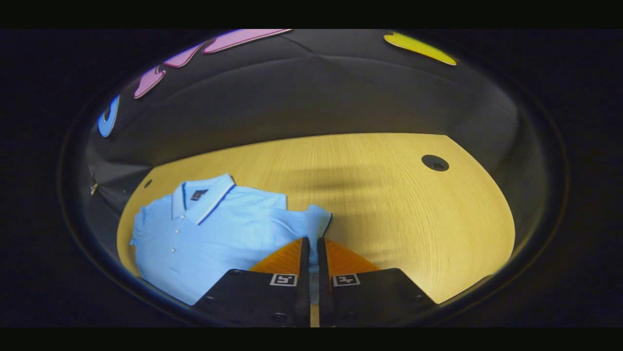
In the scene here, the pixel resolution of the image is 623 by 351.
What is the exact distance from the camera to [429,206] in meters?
0.189

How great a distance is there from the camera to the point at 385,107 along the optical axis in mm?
303

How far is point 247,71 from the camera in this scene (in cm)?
21.4

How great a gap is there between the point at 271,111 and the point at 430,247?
419 mm

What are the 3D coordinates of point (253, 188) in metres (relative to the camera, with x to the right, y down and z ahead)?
(-0.109, 0.022, 0.273)

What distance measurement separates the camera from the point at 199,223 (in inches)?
8.32

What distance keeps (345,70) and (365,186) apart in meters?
0.262

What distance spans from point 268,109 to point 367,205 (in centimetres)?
30.9

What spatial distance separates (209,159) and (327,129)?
36.9 centimetres

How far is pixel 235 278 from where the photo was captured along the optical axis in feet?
0.197

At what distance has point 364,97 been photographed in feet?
0.930

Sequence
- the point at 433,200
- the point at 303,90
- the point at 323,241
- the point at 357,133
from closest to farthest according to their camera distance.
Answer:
the point at 323,241
the point at 433,200
the point at 303,90
the point at 357,133

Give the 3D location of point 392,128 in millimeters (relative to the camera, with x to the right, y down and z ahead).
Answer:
(229, -158, 360)

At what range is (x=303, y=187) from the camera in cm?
26.1

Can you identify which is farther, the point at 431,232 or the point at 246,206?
the point at 246,206

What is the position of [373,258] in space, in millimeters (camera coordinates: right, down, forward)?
(76, 109, 149)

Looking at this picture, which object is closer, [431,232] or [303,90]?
[431,232]

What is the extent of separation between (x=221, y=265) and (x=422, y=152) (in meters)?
0.474

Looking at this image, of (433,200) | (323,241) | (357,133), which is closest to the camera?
(323,241)

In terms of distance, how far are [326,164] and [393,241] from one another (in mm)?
203

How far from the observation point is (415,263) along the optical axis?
0.129 meters

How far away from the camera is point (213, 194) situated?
25.7 centimetres

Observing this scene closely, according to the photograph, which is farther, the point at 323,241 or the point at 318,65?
the point at 318,65
